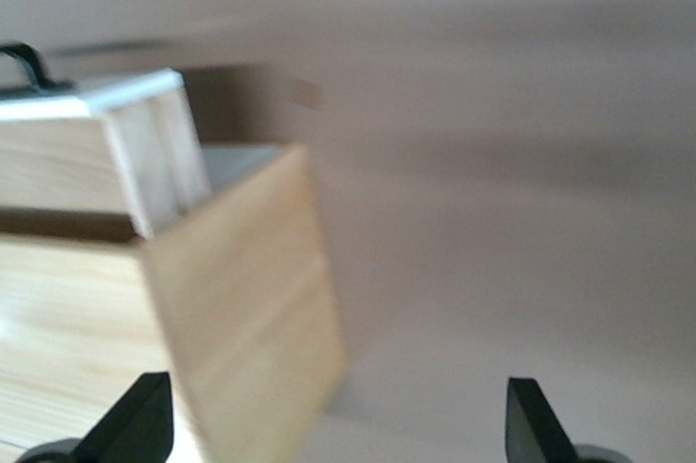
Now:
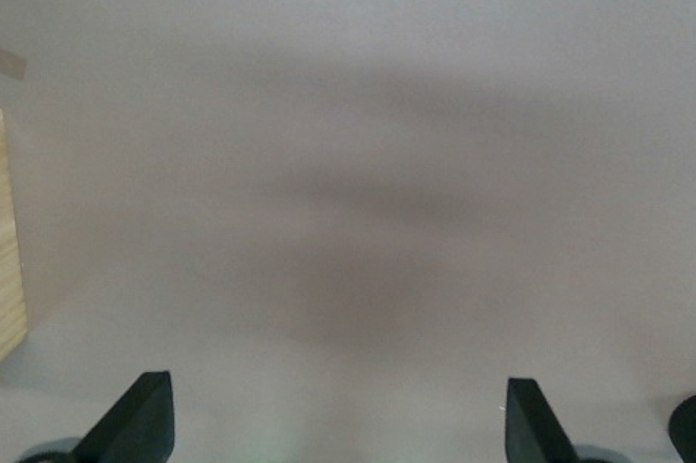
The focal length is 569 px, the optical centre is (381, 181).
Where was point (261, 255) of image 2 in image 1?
[608, 291]
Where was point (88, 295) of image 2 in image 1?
[404, 332]
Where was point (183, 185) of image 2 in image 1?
[504, 209]
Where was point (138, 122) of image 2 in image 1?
[445, 140]
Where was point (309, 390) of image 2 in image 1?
[679, 455]
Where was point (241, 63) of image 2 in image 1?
[571, 49]
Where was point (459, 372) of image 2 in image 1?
out of view
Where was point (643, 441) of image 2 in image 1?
out of view
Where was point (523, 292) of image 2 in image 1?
out of view
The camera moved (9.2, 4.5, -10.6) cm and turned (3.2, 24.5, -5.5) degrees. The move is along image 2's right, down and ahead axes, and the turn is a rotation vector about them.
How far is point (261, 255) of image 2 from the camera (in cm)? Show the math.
Same point in image 1: (608, 291)
Lens distortion: small
With the camera's turn undone = (608, 291) rotated by (-3.2, -24.5, 5.5) degrees = (343, 325)
Disparity in x = 343 − 261 = 82 px
Pixels from centre = 343 − 381 = -38 px
Depth = (focal length × move right − pixels from centre × move ahead) / disparity = (569 × 9.2 − (-38) × (-10.6)) / 82 = (5234.8 − 402.8) / 82 = 4832 / 82 = 58.9 cm
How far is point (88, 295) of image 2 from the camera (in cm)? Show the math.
Same point in image 1: (404, 332)
Lens distortion: small
With the camera's turn undone = (404, 332) rotated by (-3.2, -24.5, 5.5) degrees = (129, 371)
Disparity in y = 371 − 295 = 76 px
Pixels from centre = 371 − 181 = 190 px
Depth = (focal length × move down − pixels from centre × move ahead) / disparity = (569 × 4.5 − 190 × (-10.6)) / 76 = (2560.5 − (-2014)) / 76 = 4574.5 / 76 = 60.2 cm
